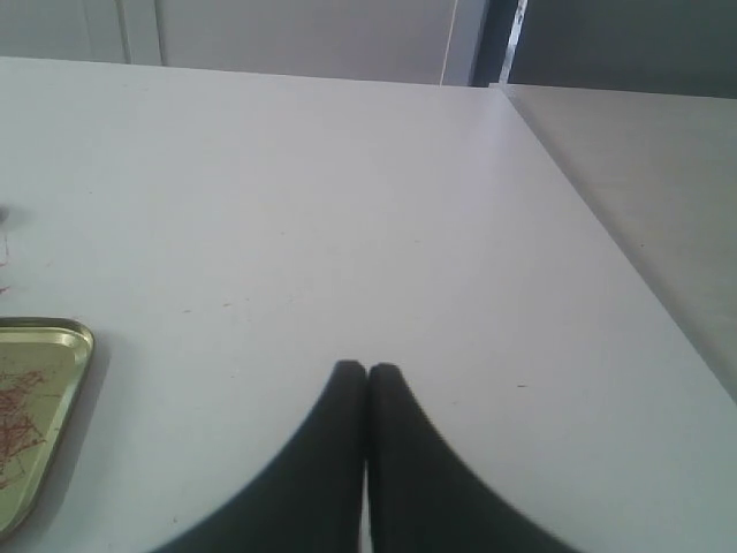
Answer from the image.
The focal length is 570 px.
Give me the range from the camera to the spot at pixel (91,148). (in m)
Approximately 0.526m.
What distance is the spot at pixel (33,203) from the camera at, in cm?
The depth is 44.9cm.
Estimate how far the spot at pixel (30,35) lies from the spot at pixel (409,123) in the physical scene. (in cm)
My estimate is 59.9cm.
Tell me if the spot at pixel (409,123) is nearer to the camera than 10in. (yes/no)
No
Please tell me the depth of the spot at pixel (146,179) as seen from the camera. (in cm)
Maybe 49.0cm.
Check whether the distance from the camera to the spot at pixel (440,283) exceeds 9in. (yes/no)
Yes
